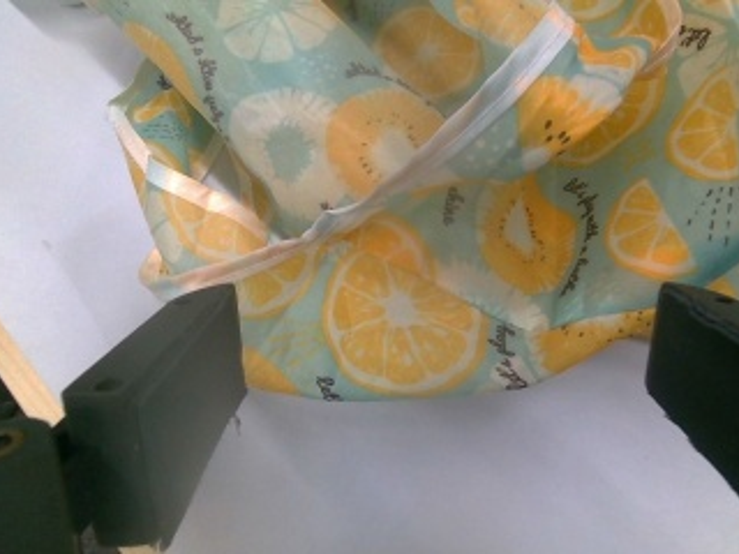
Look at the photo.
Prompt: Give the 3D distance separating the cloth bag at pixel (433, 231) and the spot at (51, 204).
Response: 8 in

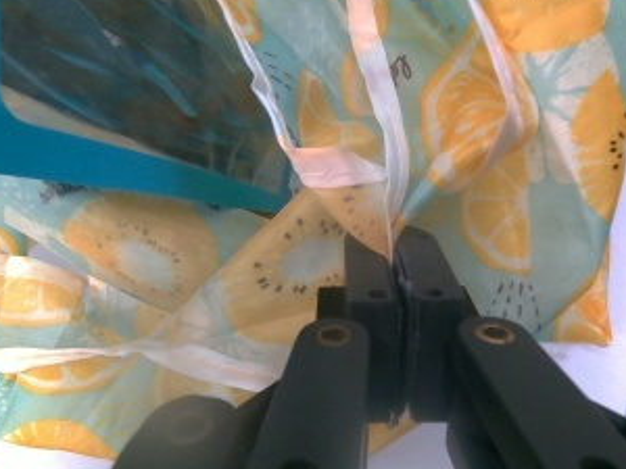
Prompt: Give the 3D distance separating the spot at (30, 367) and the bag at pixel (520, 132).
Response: 7 in

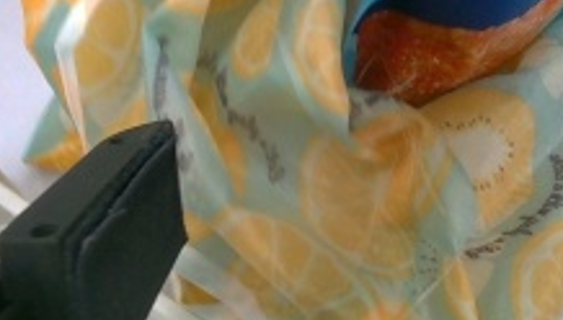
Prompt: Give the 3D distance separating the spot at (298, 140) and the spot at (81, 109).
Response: 2 in

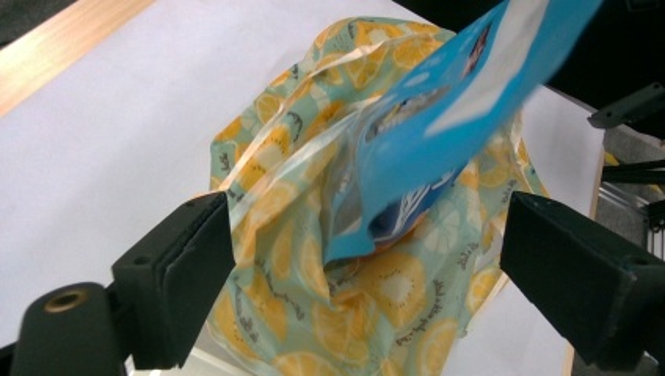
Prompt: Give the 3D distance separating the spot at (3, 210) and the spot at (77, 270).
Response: 3 in

